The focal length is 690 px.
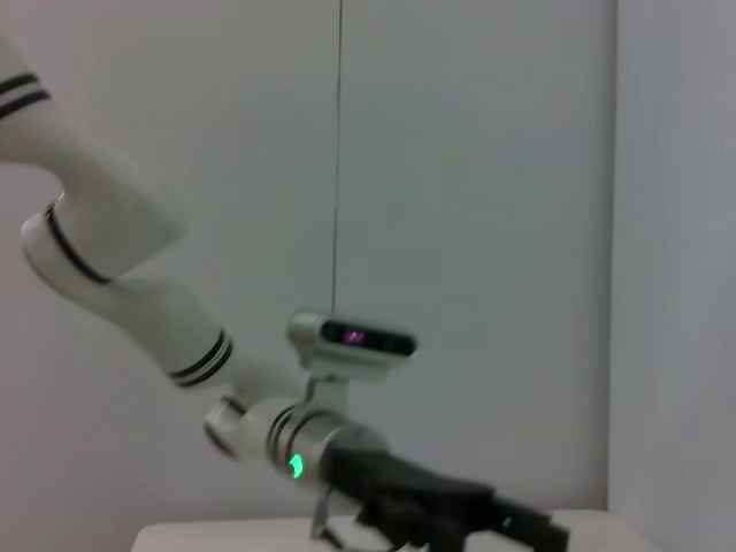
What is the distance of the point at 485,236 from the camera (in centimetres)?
85.4

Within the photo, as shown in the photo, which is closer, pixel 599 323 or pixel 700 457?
pixel 700 457

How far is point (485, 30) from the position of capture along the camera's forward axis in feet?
2.80

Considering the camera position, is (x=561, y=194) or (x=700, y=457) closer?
(x=700, y=457)

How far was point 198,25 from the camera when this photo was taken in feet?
2.59

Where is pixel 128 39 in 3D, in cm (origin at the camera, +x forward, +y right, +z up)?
(77.4, -27.2, 26.3)

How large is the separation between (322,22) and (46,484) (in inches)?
23.72

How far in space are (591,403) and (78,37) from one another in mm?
739

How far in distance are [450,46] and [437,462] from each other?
1.655 feet

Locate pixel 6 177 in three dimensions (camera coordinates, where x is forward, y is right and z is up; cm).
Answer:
(75.4, -39.6, 10.8)

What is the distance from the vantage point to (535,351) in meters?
0.87

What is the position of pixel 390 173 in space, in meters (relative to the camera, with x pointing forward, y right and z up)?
(0.830, 0.018, 0.126)

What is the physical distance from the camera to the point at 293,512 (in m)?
0.82

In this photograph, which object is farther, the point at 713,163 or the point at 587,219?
the point at 587,219

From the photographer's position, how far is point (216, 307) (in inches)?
31.26

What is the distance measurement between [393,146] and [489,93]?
13.7 centimetres

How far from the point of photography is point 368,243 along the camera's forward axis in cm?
82.5

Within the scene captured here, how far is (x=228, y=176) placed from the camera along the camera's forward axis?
79.4 centimetres

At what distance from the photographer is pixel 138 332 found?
1.576 feet

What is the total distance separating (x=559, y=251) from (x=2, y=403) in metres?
0.66

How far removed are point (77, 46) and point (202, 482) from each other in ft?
1.65
